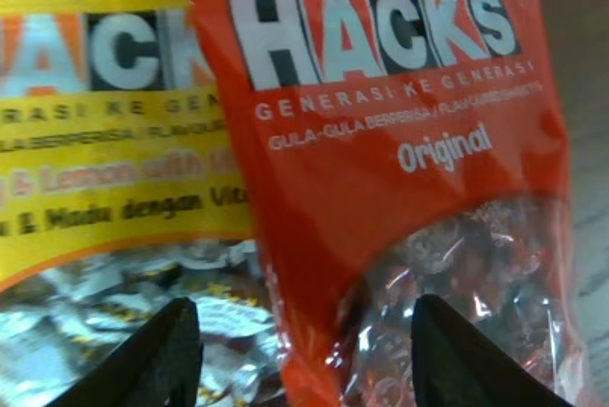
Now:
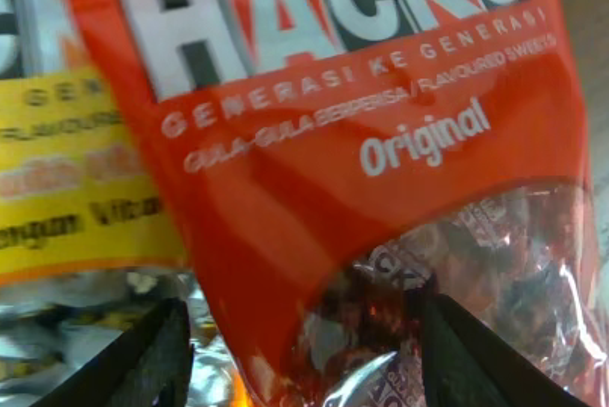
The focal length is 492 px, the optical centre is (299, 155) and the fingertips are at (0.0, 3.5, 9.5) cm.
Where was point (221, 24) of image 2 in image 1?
[300, 39]
